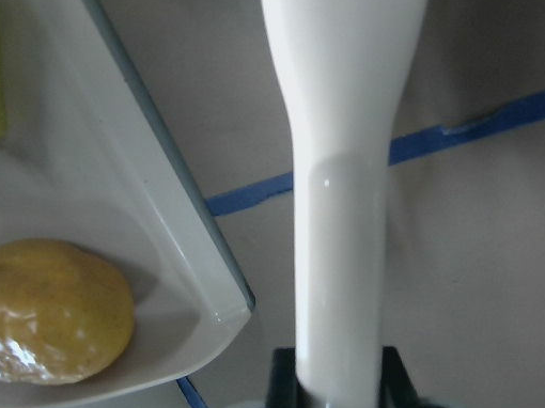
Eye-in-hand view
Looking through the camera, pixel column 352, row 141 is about 11.1 centimetres away.
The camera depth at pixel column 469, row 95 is 16.8 centimetres.
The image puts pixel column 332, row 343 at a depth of 12.3 centimetres.
